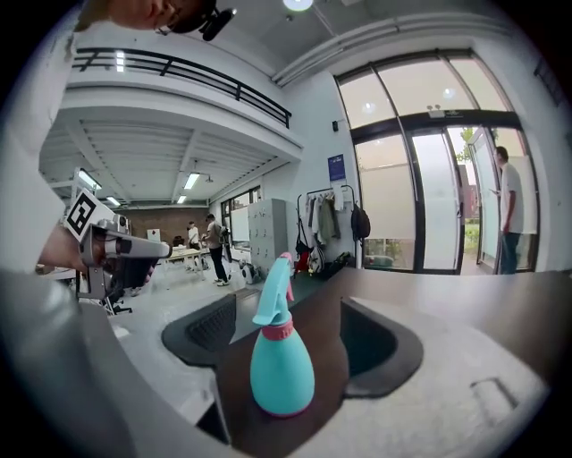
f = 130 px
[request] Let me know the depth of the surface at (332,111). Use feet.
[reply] 6.6 feet.
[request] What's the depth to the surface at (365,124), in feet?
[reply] 6.2 feet.
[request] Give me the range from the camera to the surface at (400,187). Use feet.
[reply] 5.8 feet.
